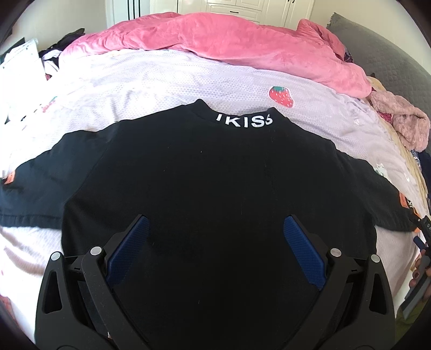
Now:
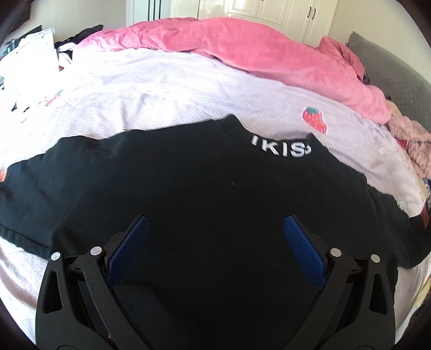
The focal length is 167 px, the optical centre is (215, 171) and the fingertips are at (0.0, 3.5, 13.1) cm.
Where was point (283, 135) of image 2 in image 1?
[246, 111]
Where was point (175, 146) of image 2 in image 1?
[155, 128]
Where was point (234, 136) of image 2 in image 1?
[201, 116]
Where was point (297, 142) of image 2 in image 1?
[257, 115]
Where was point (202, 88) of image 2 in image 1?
[178, 80]
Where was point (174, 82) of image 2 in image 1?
[154, 78]
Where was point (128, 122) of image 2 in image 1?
[118, 115]
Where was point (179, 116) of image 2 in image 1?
[158, 106]
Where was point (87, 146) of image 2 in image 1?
[88, 137]
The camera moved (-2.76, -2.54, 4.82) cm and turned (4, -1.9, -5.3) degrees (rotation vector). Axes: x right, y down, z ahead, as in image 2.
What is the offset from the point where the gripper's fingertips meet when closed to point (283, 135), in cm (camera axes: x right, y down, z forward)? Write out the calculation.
In image 1: (246, 111)
Lens distortion: too large to triangulate
Depth by eye ≈ 22.7 cm
Right of the camera ≈ 10.0 cm
Down from the camera ≈ -5.4 cm
From the fingertips = (right, down, depth) − fingertips = (10.0, -5.4, 22.7) − (0.0, 3.5, 13.1) = (10.0, -8.9, 9.6) cm
Would closing now pinch that exact spot? no
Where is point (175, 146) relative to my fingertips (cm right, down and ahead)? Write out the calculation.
In image 1: (155, 128)
Lens distortion: too large to triangulate
Depth by eye ≈ 17.2 cm
Right of the camera = (x − centre x) × depth / focal length = (175 − 215) × 17.2 / 167 = -4.1 cm
Down from the camera = (y − centre y) × depth / focal length = (146 − 171) × 17.2 / 167 = -2.6 cm
From the fingertips = (right, down, depth) − fingertips = (-4.1, -2.6, 17.2) − (0.0, 3.5, 13.1) = (-4.1, -6.1, 4.1) cm
Would closing now pinch that exact spot? no
